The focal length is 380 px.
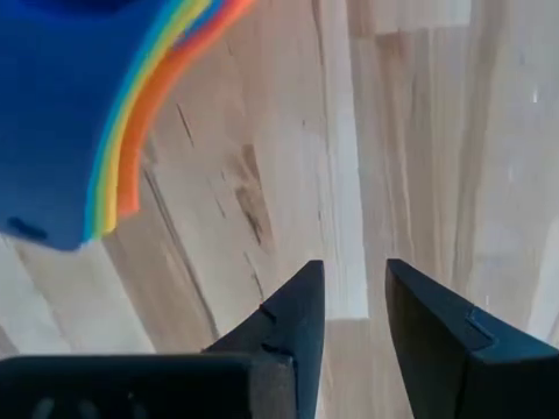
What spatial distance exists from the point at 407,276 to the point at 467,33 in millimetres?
99

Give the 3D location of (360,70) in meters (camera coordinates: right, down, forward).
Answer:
(0.032, -0.054, 0.143)

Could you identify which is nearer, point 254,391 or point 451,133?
point 254,391

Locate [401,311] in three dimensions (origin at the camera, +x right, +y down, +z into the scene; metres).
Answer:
(0.029, 0.024, 0.087)

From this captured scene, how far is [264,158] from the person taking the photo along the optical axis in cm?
16.8

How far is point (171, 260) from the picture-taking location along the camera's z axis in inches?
8.08

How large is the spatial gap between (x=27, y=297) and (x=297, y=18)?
21.6 cm

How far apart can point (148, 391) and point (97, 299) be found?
21.5 cm

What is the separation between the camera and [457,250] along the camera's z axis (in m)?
0.178

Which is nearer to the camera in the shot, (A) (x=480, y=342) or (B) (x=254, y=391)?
(B) (x=254, y=391)

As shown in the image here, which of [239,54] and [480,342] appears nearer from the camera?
[480,342]

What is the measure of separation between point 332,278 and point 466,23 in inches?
5.13

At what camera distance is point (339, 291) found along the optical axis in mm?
201

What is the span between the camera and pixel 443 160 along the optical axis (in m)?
0.156

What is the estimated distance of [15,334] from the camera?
253 mm

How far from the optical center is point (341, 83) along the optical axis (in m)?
0.147

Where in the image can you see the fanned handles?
(49, 129)

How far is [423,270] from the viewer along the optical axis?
187 millimetres
